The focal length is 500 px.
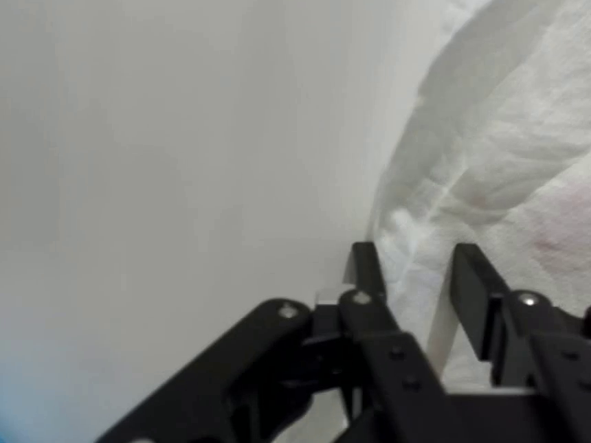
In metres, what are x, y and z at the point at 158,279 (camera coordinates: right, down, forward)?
(-0.047, 0.020, 0.177)

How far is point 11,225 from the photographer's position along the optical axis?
6.77 inches

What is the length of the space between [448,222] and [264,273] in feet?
0.211

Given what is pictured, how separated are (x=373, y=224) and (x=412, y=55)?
54mm

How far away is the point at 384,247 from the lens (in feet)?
0.538

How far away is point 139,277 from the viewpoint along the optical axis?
17.7 cm

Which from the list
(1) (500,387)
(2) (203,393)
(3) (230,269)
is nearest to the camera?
(2) (203,393)

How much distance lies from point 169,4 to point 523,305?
4.87 inches

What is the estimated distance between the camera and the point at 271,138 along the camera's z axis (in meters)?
0.158

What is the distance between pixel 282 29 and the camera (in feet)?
0.477

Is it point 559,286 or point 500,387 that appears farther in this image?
point 559,286

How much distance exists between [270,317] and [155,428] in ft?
0.126

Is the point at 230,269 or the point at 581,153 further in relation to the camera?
the point at 230,269

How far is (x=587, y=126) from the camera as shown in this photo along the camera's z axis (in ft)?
0.477

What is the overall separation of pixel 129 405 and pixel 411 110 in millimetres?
152

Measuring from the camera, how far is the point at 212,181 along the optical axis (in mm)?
164

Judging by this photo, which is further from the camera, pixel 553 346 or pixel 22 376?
pixel 22 376

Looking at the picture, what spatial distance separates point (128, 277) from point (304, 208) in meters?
0.066

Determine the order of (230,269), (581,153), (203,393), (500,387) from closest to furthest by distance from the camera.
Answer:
(203,393) < (500,387) < (581,153) < (230,269)

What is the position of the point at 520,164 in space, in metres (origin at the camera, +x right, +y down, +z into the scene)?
(0.068, -0.017, 0.149)

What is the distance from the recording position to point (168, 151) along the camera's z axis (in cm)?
16.1

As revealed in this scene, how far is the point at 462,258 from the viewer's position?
0.155 metres

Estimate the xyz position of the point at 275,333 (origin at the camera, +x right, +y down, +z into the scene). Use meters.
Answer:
(-0.004, 0.025, 0.111)
